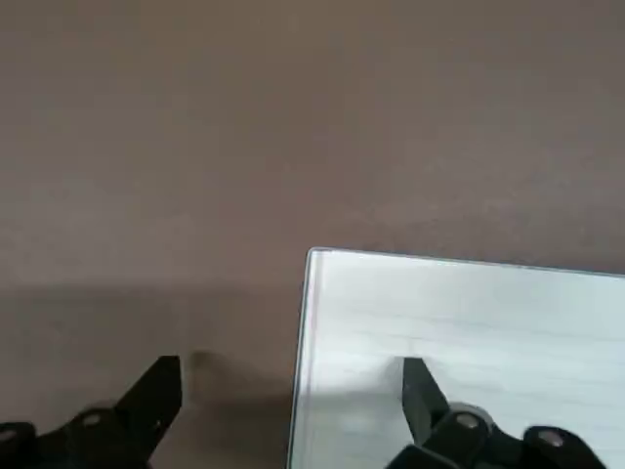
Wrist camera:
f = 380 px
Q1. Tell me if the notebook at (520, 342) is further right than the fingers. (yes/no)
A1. Yes.

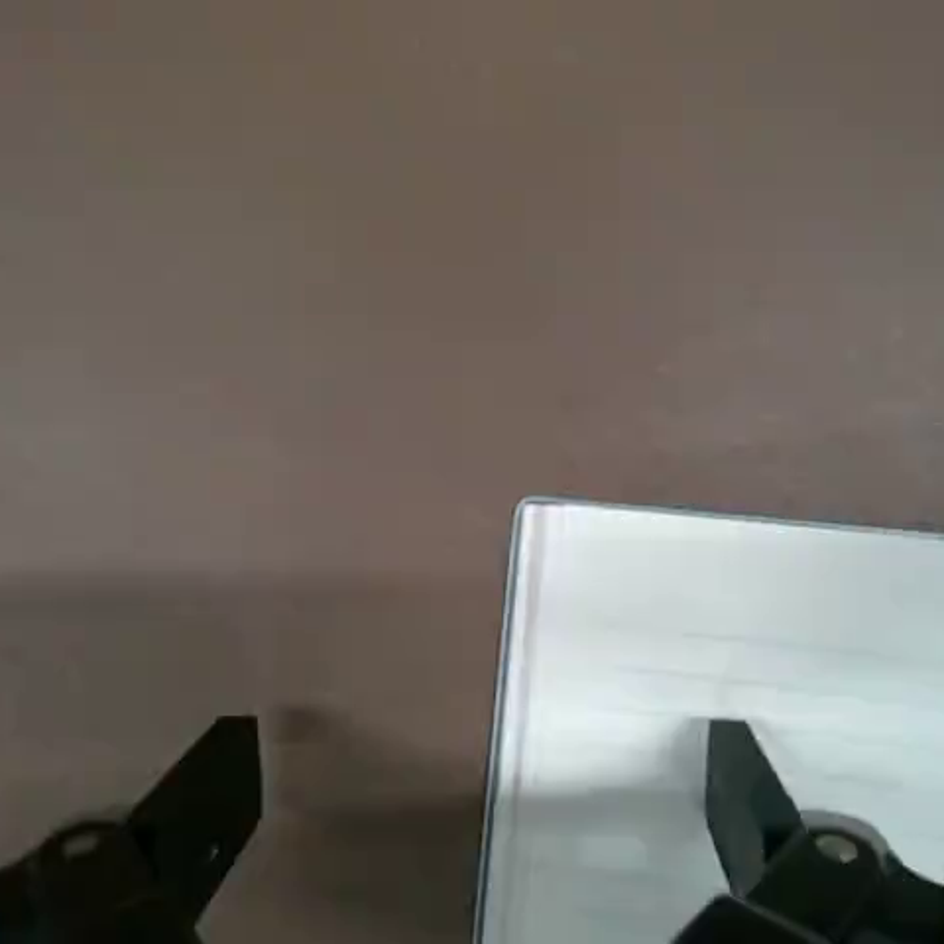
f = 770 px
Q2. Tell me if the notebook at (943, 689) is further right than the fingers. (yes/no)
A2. Yes.

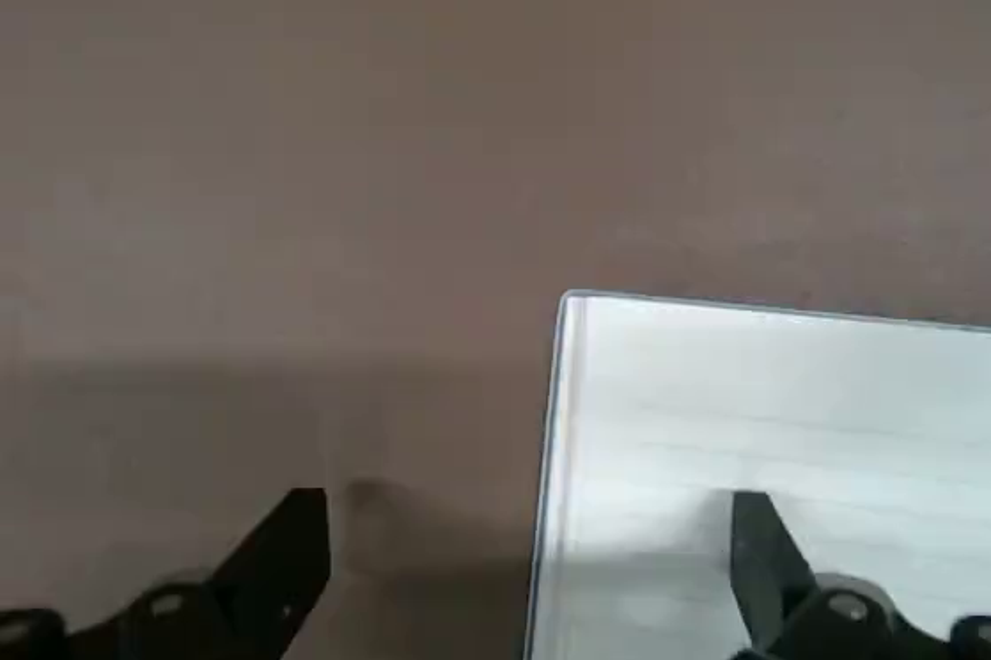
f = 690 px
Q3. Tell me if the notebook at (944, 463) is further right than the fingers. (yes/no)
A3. Yes.

